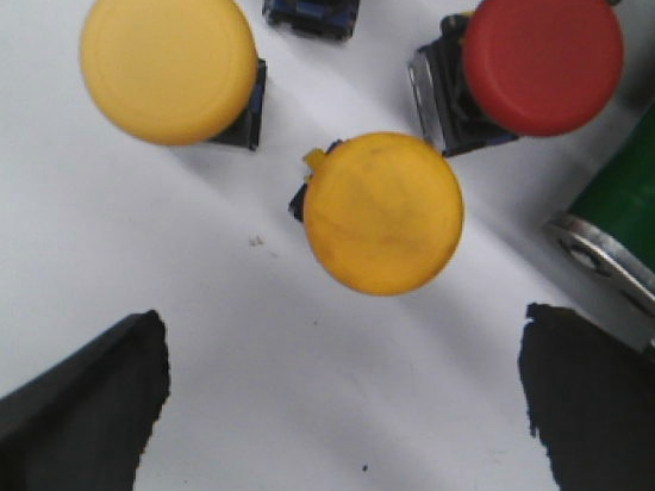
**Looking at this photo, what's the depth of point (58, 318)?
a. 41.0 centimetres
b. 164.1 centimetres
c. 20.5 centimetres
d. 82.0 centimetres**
c.

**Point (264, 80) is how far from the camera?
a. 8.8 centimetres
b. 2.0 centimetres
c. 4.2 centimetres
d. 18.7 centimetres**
d.

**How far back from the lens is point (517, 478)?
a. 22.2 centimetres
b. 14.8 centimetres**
a.

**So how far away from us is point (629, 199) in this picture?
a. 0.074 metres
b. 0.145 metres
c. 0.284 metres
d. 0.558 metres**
b.

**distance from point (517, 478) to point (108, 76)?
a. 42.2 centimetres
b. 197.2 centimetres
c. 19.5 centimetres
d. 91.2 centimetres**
c.

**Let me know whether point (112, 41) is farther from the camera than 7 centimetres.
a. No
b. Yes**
b.

